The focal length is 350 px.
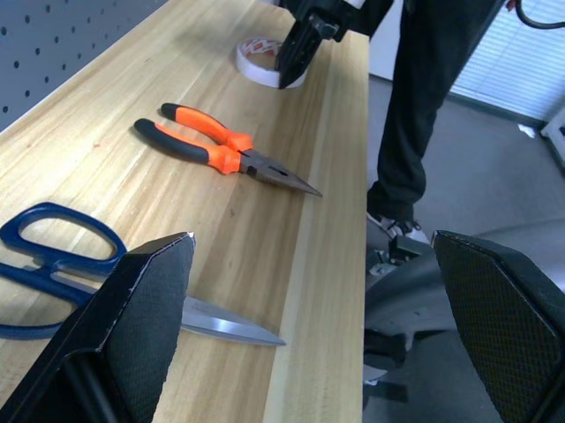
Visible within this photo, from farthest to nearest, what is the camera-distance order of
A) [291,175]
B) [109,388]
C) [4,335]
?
[291,175]
[4,335]
[109,388]

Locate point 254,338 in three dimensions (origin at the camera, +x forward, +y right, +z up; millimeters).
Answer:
(187, -15, -68)

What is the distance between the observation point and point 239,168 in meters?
0.271

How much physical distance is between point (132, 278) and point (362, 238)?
209 millimetres

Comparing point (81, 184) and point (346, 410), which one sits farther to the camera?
point (81, 184)

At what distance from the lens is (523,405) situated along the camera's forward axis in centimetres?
6.5

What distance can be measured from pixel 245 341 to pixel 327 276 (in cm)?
7.1

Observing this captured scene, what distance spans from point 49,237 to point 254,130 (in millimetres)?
182

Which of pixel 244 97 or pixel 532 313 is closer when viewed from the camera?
pixel 532 313

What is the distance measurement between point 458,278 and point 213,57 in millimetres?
377

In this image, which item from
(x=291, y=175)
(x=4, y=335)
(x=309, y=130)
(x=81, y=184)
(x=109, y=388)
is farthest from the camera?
(x=309, y=130)

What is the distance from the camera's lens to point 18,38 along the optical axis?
25.7 cm

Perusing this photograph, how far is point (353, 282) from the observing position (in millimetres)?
231

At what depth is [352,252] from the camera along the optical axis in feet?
0.812

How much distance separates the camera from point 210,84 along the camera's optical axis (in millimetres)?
350

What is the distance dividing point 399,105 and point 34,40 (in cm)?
81.9

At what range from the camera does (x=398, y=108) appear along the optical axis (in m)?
0.908

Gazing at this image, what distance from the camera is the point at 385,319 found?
1.480ft

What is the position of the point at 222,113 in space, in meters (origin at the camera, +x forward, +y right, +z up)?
(0.320, -0.056, 0.093)

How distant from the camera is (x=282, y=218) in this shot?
252 mm

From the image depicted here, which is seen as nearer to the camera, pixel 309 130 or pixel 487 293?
pixel 487 293

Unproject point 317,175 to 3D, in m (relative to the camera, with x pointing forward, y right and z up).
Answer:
(0.293, 0.029, 0.032)

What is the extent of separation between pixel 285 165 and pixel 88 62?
8.62 inches
